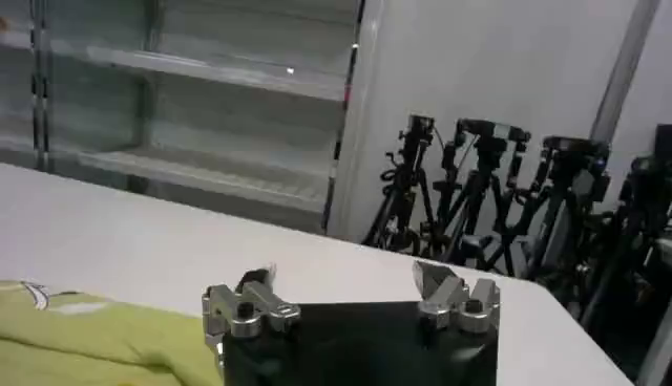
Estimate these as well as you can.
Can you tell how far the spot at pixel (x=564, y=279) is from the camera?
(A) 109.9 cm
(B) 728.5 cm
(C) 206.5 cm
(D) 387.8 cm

(A)

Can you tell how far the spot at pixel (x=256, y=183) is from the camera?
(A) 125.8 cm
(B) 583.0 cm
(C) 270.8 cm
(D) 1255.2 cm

(A)

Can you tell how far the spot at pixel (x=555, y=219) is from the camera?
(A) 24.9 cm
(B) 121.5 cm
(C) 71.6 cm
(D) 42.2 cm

(B)

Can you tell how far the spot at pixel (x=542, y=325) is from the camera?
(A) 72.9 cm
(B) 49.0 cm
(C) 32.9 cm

(B)

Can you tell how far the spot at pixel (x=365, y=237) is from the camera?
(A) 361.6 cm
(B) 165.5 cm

(B)

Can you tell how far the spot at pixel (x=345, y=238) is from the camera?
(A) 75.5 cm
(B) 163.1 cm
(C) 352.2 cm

(B)

